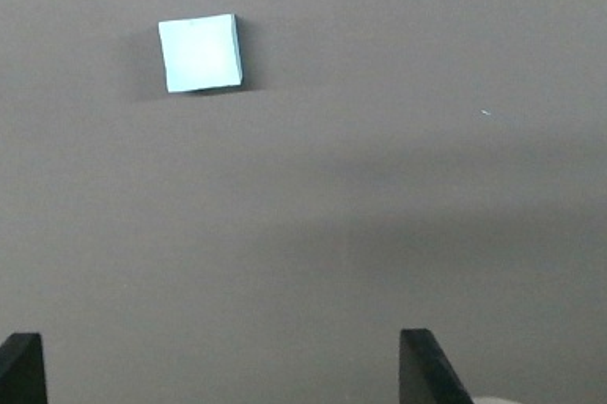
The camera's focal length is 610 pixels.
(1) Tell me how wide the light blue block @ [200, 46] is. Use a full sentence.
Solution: To grasp the light blue block @ [200, 46], the gripper must open about 64 mm.
